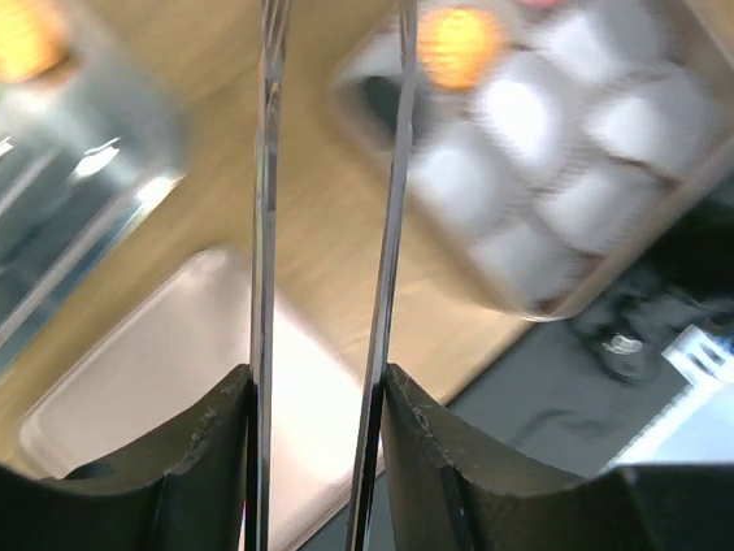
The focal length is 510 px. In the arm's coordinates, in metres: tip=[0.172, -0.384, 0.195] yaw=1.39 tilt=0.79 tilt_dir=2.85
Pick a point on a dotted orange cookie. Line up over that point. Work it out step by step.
Dotted orange cookie: pixel (461, 42)
Going straight down, the gripper lands at: (289, 316)
Gap right in the image ≈ 0.107 m
Gap up in the image ≈ 0.168 m
Image right, in the arm's axes = (cos(yaw), sin(yaw)) = (cos(1.39), sin(1.39)) = (0.180, 0.984)
Image up, in the arm's axes = (-sin(yaw), cos(yaw)) = (-0.984, 0.180)
Move = gap right · image right + gap up · image up = 0.107 · (0.180, 0.984) + 0.168 · (-0.984, 0.180) = (-0.146, 0.136) m
Goal = tip + move = (0.172, -0.384) + (-0.146, 0.136) = (0.026, -0.248) m
Distance to move = √((-0.146)² + 0.136²) = 0.200 m
Lined up before the move (within 0.02 m)? 0.200 ≥ 0.02, so no
